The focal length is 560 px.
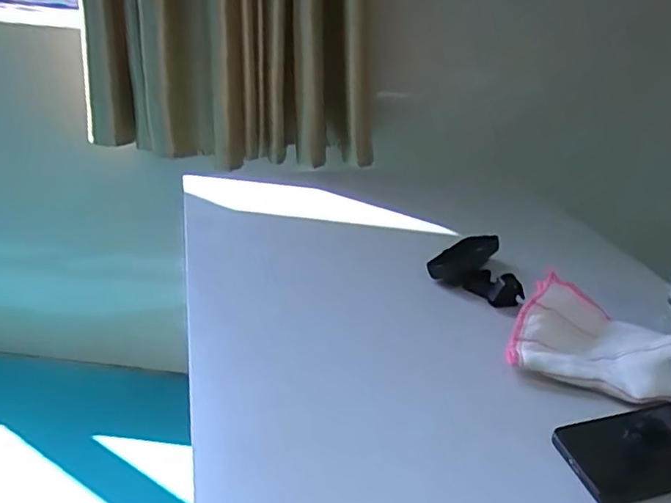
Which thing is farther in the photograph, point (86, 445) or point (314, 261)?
point (86, 445)

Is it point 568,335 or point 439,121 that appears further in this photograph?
point 439,121

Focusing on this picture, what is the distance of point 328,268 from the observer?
0.71m

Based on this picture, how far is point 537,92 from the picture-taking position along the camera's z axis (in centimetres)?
140.0

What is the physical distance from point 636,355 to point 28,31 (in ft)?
4.22

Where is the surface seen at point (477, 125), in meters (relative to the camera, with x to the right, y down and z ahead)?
(0.379, -0.336, 1.469)

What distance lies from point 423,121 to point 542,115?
31.2cm

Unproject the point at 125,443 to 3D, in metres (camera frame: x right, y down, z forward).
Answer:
(-0.502, 0.461, 1.391)

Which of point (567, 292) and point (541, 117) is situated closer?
point (567, 292)

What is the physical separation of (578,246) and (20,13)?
1.40m

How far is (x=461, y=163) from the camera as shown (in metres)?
1.55

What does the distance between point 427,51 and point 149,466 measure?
3.963 ft

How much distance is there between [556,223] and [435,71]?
0.52 meters

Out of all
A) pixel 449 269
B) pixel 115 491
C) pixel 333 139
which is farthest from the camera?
pixel 115 491

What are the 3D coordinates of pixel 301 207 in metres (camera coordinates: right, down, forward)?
(-0.052, -0.068, 0.883)

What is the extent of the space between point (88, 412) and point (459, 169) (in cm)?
114.8

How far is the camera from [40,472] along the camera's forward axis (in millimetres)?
1328

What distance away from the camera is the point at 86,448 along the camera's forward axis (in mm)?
1374

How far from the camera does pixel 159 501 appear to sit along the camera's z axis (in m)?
1.27

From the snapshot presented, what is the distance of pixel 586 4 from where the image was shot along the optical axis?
122.6 centimetres

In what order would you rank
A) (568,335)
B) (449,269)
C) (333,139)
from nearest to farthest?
(568,335)
(449,269)
(333,139)

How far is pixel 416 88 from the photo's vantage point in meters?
1.44

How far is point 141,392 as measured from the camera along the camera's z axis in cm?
144.6
